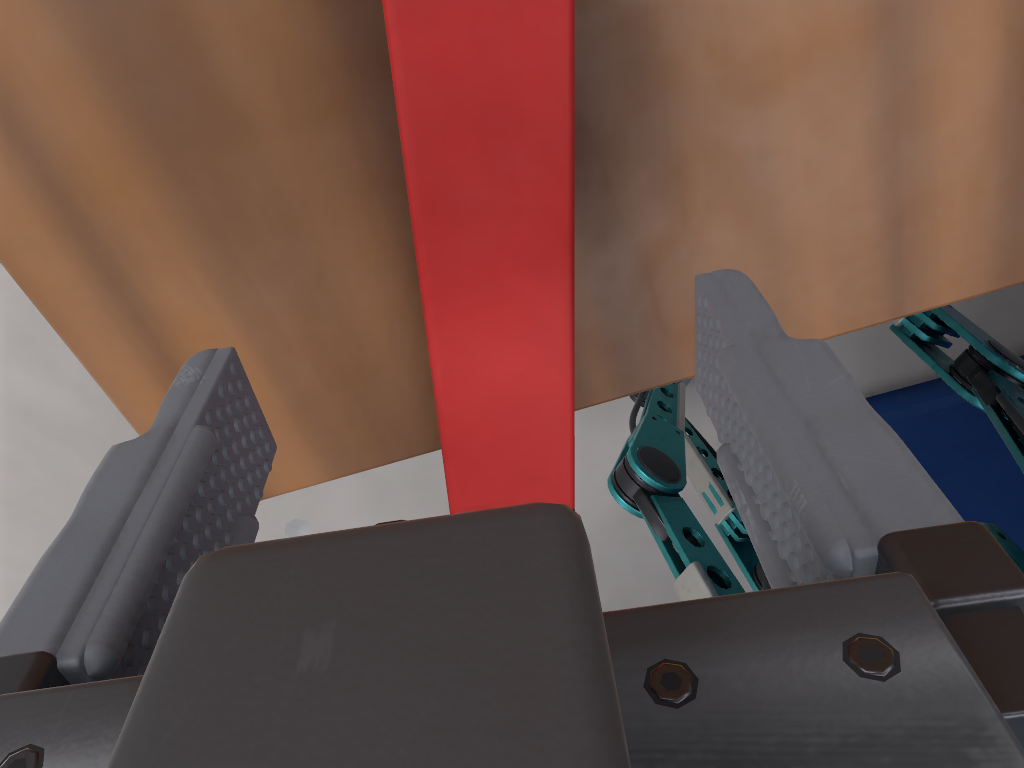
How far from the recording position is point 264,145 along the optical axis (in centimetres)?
18.5

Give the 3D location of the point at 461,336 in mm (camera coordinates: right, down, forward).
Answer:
(-12, -11, 176)

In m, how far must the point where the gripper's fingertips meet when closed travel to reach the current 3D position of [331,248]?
0.068

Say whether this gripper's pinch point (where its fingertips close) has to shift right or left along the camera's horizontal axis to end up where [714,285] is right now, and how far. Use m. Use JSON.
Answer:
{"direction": "right", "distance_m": 0.048}

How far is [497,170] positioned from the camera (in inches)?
6.05

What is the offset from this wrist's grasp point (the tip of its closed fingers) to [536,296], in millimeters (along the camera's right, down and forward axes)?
(14, -16, 13)

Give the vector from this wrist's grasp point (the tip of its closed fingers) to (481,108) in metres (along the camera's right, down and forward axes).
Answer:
(0.002, -0.051, -0.011)

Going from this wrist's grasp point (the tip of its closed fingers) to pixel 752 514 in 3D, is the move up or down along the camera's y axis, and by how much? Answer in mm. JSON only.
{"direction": "down", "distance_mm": 26}

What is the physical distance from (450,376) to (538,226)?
0.146 feet

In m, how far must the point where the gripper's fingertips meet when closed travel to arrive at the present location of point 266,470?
0.050

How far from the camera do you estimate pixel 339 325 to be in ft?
0.703

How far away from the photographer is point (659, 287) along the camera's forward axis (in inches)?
8.29

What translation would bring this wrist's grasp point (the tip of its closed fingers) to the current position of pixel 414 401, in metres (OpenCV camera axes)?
(-0.022, 0.009, 0.073)

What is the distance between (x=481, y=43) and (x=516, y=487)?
114mm

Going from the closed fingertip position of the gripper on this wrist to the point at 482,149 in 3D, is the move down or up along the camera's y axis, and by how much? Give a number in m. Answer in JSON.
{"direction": "up", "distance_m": 0.044}

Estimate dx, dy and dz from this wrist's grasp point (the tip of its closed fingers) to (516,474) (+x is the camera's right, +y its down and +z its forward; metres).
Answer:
(0.010, 0.029, 0.043)

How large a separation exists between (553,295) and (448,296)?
2.4cm

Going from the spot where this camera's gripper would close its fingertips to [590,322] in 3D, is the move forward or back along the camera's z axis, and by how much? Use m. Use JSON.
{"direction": "forward", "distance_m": 0.058}

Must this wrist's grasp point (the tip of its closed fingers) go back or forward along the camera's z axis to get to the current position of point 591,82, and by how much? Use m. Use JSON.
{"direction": "forward", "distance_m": 0.021}

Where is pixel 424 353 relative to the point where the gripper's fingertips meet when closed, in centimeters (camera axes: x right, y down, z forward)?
(-1.8, -0.5, 6.3)
